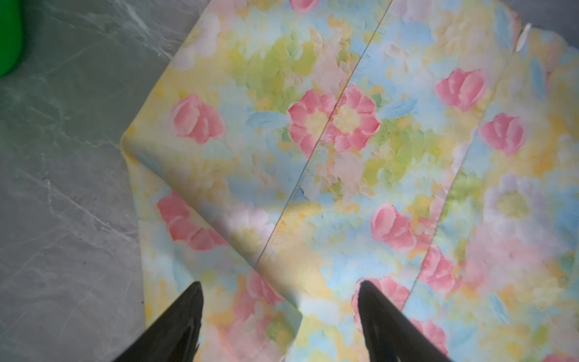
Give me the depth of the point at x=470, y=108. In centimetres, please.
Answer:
16.0 centimetres
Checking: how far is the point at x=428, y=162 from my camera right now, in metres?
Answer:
0.160 metres
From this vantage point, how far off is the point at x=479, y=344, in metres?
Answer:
0.172 metres
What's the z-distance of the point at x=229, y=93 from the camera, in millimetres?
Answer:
148 millimetres
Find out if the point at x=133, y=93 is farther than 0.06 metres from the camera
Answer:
yes
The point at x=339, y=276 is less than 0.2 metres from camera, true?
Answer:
yes
